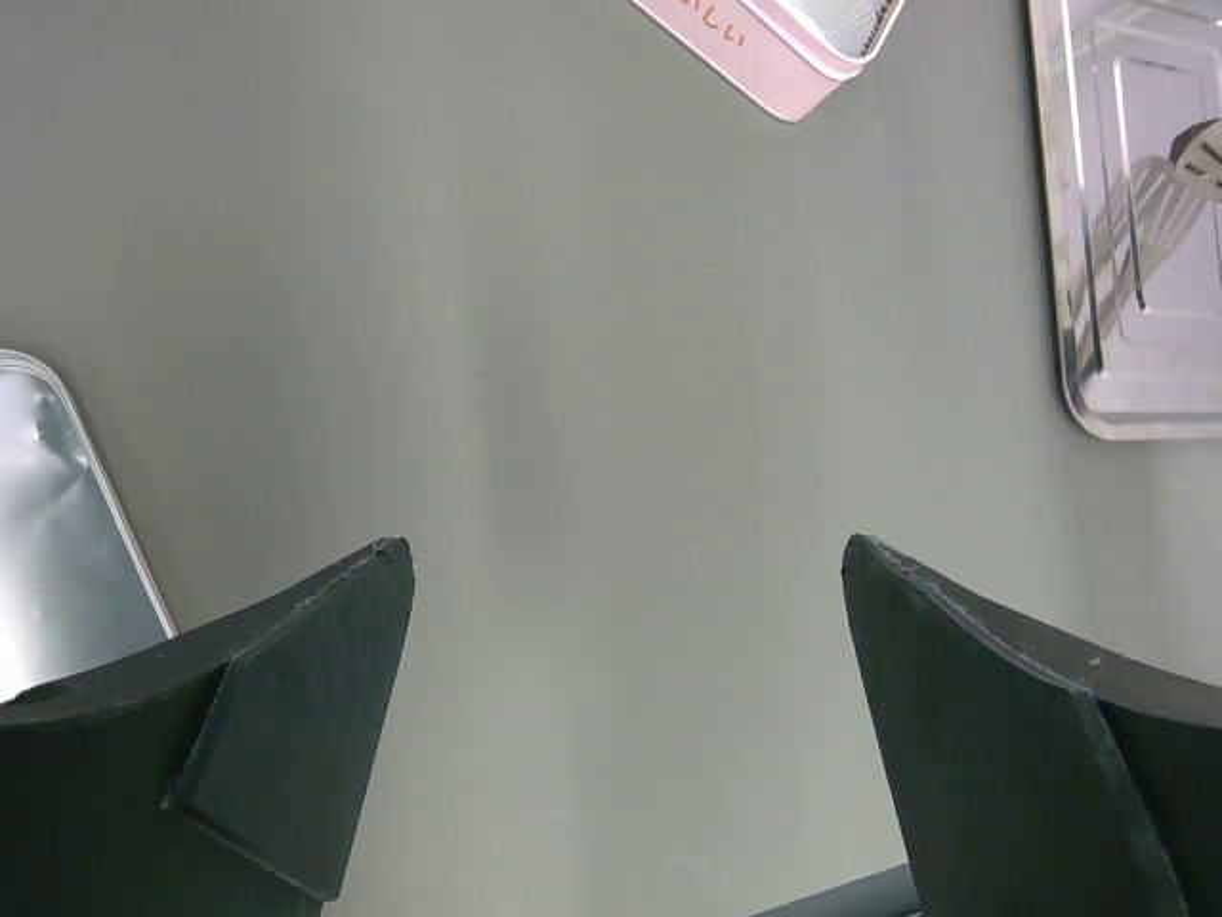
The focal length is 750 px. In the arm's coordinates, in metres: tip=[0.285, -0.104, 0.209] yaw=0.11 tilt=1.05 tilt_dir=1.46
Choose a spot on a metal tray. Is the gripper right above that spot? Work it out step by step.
Metal tray: pixel (83, 606)
Going straight down, the gripper lands at: (476, 559)
Offset right in the image ≈ -0.145 m
Offset up in the image ≈ -0.017 m
Image right, in the arm's axes = (cos(yaw), sin(yaw)) = (cos(0.11), sin(0.11)) = (0.994, 0.110)
Image up, in the arm's axes = (-sin(yaw), cos(yaw)) = (-0.110, 0.994)
Move = offset right · image right + offset up · image up = -0.145 · (0.994, 0.110) + (-0.017) · (-0.110, 0.994) = (-0.142, -0.033) m
New position = tip + move = (0.285, -0.104) + (-0.142, -0.033) = (0.143, -0.137) m
Length of the move = √((-0.142)² + (-0.033)²) = 0.146 m
Lined up (within 0.02 m)? 0.146 ≥ 0.02, so no
